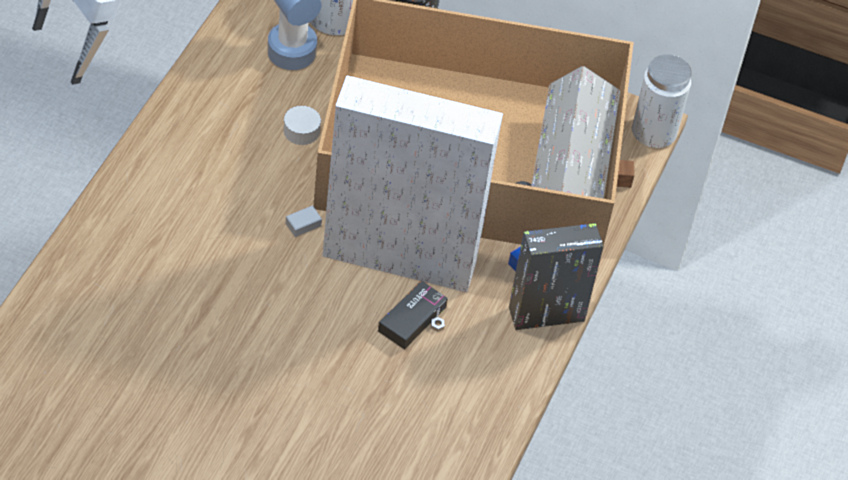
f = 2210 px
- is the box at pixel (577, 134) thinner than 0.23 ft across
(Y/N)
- N
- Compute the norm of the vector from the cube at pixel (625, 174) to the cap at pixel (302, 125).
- 1.5 ft
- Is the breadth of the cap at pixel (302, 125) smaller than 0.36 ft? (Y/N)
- Y
